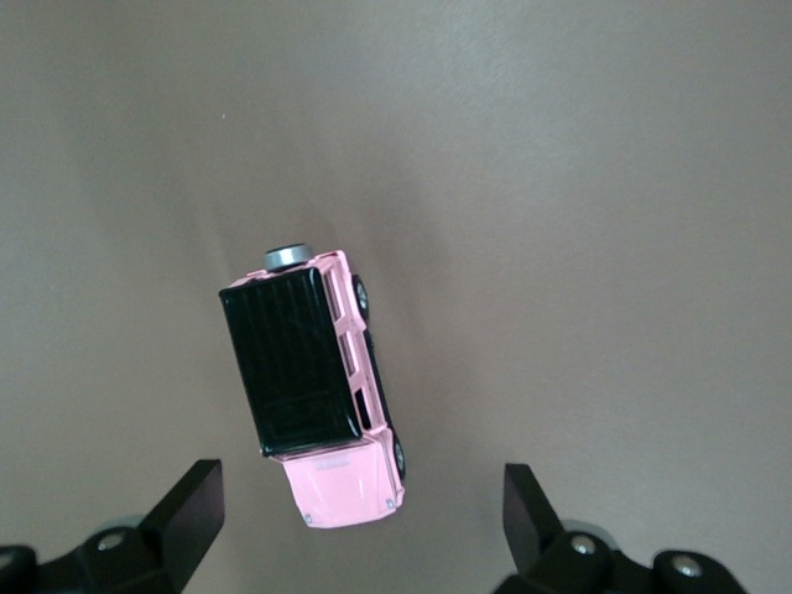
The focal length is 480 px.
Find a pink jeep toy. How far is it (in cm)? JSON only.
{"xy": [298, 312], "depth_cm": 17.2}
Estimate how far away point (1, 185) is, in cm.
24.8
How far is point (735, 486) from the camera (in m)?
0.227
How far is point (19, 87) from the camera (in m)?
0.242
